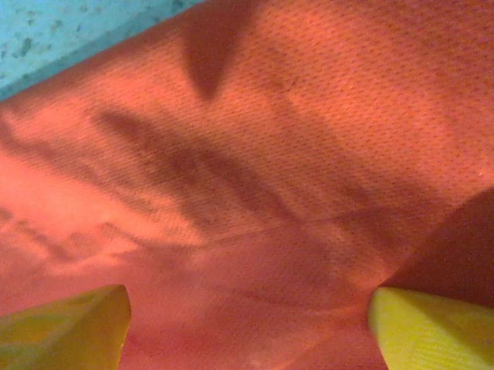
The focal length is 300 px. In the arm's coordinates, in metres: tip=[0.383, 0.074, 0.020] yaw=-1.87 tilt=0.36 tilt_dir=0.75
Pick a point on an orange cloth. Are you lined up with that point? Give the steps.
Orange cloth: pixel (259, 162)
Spot straight below the gripper: (260, 284)
Offset right in the image ≈ 0.002 m
Offset up in the image ≈ 0.042 m
Image right, in the arm's axes = (cos(yaw), sin(yaw)) = (cos(-1.87), sin(-1.87)) = (-0.295, -0.956)
Image up, in the arm's axes = (-sin(yaw), cos(yaw)) = (0.956, -0.295)
Move = offset right · image right + offset up · image up = 0.002 · (-0.295, -0.956) + 0.042 · (0.956, -0.295) = (0.040, -0.014) m
Target = tip + move = (0.383, 0.074) + (0.040, -0.014) = (0.423, 0.060) m
Length of the move = √(0.040² + (-0.014)²) = 0.042 m
Lined up (within 0.02 m)? 0.042 ≥ 0.02, so no
